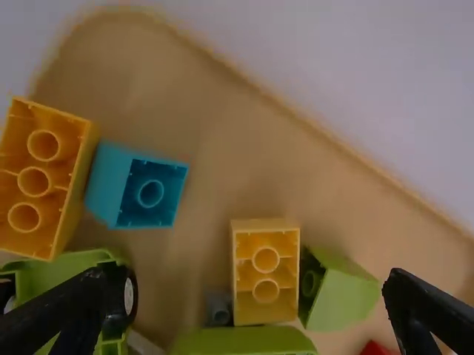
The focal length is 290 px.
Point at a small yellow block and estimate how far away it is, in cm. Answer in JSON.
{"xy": [266, 248], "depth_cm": 13.8}
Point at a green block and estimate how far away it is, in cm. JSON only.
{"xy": [345, 295], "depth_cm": 13.7}
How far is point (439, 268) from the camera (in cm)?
17.6
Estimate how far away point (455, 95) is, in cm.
16.5
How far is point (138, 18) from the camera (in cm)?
13.7
